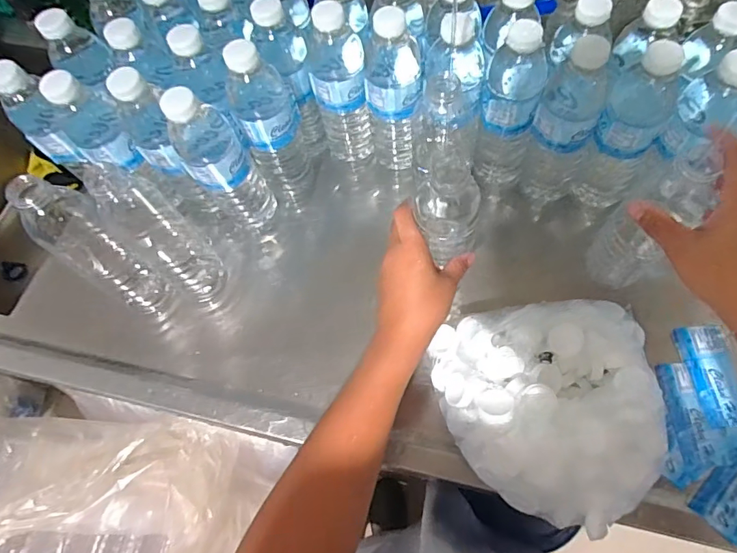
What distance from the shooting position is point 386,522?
3.896ft

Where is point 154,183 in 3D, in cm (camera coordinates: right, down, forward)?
(-24.2, -10.5, 55.2)

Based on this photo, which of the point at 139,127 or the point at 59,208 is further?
the point at 139,127

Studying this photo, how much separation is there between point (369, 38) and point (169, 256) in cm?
30.7

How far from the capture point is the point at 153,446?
753 mm

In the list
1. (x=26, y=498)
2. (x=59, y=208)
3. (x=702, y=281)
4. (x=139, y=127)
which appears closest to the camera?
(x=702, y=281)

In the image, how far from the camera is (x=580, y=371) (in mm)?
455

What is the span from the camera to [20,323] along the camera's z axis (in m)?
0.573

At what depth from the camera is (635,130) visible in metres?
0.443

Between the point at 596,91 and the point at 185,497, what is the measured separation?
2.546ft

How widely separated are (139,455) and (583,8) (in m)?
0.817

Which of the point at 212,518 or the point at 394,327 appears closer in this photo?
the point at 394,327

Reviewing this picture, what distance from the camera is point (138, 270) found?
55.7cm

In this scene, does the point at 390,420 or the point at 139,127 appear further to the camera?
the point at 139,127

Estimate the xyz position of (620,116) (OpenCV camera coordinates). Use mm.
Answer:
(245, -156, 446)

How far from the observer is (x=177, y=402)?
519 mm

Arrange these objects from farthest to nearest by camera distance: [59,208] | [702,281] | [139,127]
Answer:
[139,127], [59,208], [702,281]

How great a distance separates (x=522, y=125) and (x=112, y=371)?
51.9 cm

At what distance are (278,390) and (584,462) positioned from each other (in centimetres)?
31.0

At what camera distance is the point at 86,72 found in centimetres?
52.1

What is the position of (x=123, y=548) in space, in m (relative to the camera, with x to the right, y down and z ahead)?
(-0.407, 0.455, 0.815)

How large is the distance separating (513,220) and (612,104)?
17.9 centimetres

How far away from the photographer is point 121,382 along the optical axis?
0.524 m
